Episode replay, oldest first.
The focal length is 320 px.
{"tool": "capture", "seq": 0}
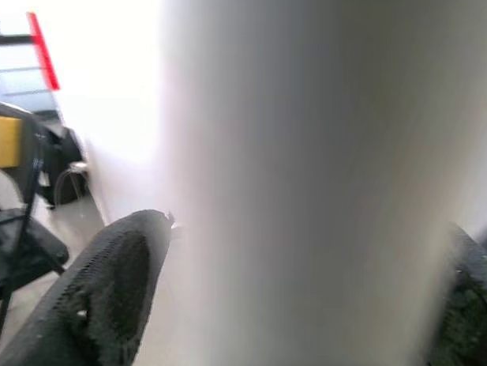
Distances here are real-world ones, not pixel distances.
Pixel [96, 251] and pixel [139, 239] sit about 1.1 cm from each other.
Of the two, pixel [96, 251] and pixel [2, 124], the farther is pixel [2, 124].
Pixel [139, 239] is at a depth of 7.9 cm.
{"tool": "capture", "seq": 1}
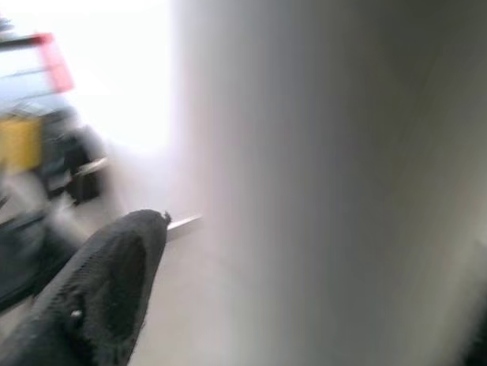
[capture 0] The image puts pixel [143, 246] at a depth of 7.9 cm.
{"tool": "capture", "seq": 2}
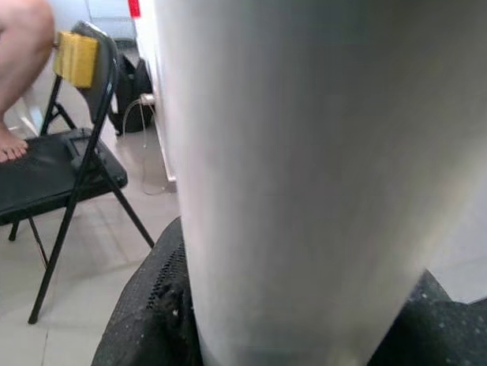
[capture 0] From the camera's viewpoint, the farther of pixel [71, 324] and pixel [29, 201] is pixel [29, 201].
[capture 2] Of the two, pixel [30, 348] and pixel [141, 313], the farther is pixel [30, 348].
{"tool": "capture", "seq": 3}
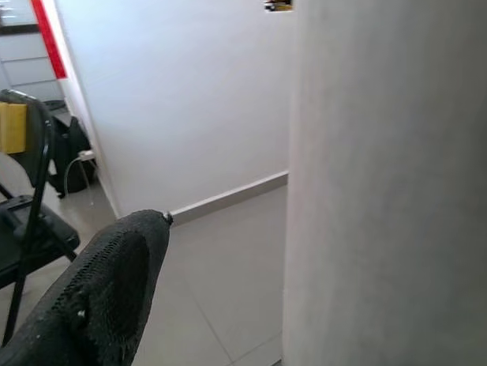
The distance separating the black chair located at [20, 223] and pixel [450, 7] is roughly 114.4 cm.
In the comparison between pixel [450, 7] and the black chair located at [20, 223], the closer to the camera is pixel [450, 7].
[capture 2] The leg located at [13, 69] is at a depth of 88.9 cm.
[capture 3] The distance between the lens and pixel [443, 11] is 8.6 cm.
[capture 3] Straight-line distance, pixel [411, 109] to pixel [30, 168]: 100.8 cm.
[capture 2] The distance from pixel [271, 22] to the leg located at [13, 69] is 111.4 cm.
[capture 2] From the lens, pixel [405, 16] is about 3.8 cm away.
